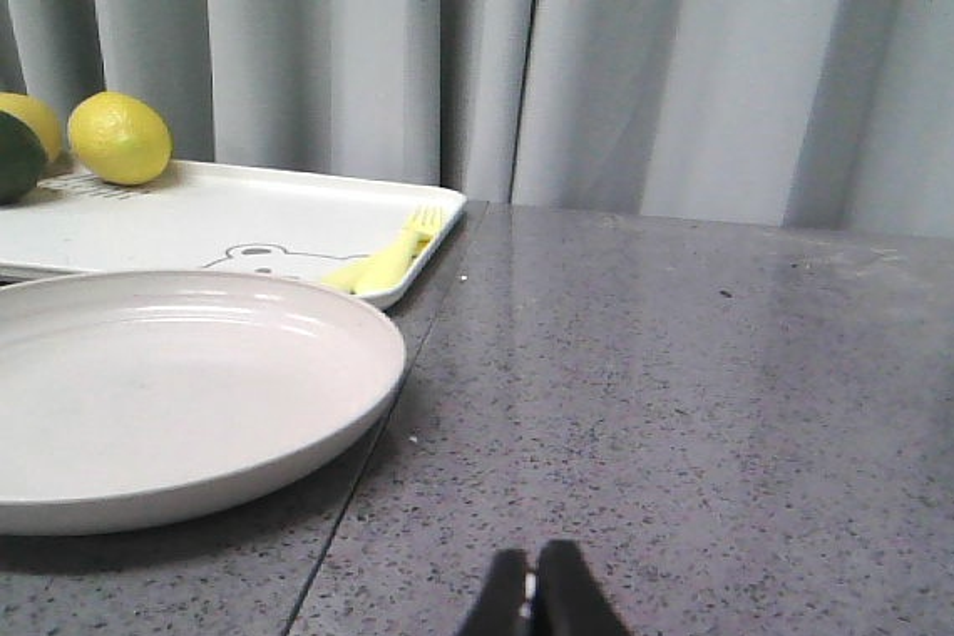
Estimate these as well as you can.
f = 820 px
If a crop mistakenly cut the part of the plate at [169, 394] out of the photo, which half was removed, right or left?
a. right b. left
Answer:
b.
Which vertical edge of the picture, right or left, is nearest to the plate at [169, 394]?
a. right b. left
Answer:
b.
